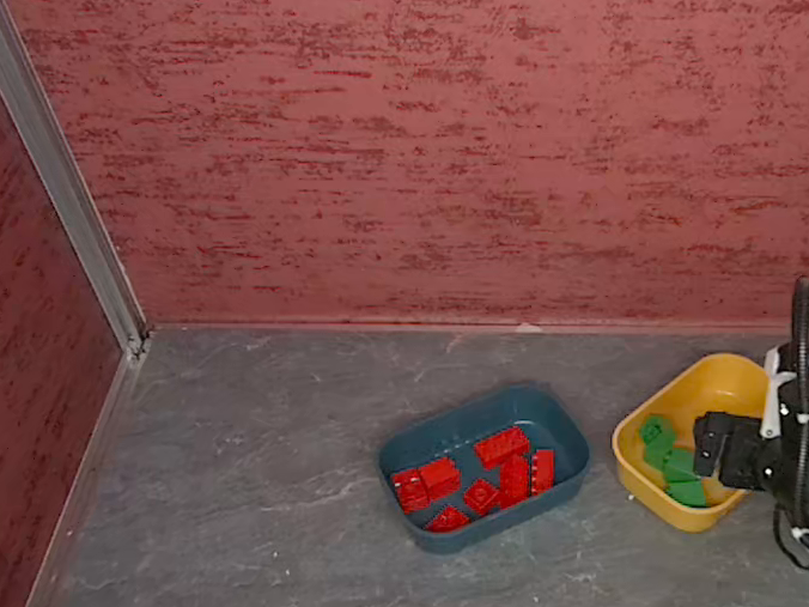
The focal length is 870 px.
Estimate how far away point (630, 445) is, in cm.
108.5
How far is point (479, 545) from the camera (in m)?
1.013
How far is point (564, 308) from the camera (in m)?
1.243
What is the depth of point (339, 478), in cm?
108.7
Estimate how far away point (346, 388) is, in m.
1.184
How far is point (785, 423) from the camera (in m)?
0.727
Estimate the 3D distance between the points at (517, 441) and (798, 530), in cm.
47.2
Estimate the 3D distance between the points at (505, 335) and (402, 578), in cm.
40.7
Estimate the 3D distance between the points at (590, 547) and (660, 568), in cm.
8.3
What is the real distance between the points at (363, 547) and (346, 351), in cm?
32.0
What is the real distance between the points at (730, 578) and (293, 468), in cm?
55.1
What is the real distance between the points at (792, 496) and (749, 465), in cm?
9.5
